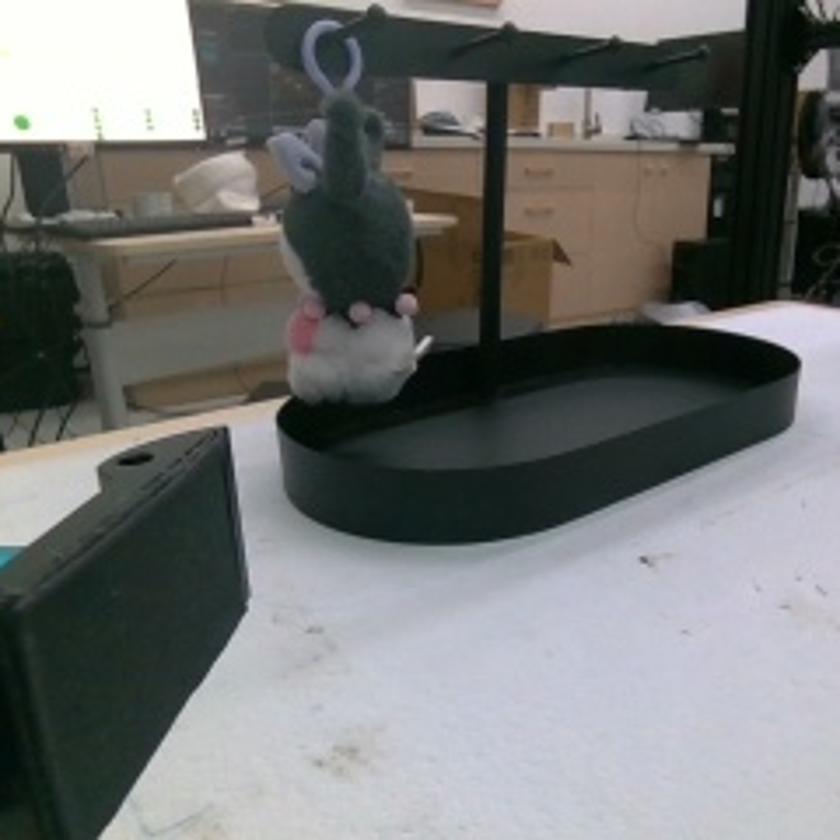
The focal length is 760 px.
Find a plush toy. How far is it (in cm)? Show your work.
Position in the image: (344, 218)
Opposite edges: (334, 92), (358, 399)
Size in the image = √((358 - 334)² + (399 - 92)²) = 308 px
True size ≈ 12.6 cm
Depth = focal length · true size / size in the image = 760 · 12.6 / 308 = 31.1 cm
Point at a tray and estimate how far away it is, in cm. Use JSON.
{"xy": [540, 425], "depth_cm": 39.4}
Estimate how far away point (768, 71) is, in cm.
140.4
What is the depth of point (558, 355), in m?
0.48
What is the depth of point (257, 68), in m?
1.72
